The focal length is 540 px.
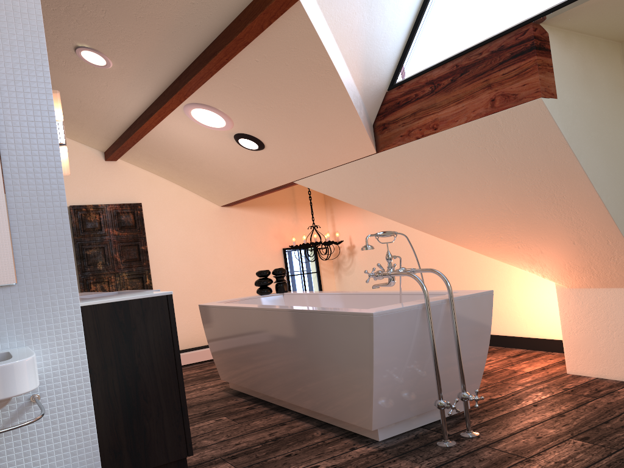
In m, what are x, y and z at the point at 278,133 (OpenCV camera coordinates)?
(-0.23, -0.85, 3.74)

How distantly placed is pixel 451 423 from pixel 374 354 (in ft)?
2.41

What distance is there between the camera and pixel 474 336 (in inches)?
108

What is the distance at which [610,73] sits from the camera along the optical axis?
2.91 metres

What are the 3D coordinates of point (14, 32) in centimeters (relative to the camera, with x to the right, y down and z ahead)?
(-92, -69, 167)

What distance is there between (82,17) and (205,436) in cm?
242

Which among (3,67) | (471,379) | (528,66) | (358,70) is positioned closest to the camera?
(3,67)

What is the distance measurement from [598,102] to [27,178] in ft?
8.84

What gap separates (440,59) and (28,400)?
8.77 feet

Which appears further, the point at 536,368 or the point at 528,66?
the point at 536,368

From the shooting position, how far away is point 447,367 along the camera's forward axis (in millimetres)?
2680

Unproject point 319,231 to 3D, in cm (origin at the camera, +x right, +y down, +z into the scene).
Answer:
(9, -28, 638)

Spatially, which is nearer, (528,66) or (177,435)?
(177,435)

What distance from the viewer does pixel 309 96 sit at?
318 cm

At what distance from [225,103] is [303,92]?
0.64 m

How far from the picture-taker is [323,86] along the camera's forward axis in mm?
3042

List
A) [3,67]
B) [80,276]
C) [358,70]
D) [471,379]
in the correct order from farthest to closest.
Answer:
[80,276]
[358,70]
[471,379]
[3,67]

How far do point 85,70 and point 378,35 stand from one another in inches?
77.0

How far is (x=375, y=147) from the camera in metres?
3.57

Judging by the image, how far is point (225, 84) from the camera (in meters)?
3.31

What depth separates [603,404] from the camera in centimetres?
280

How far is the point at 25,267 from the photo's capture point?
1621mm

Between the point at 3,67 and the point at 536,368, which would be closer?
the point at 3,67
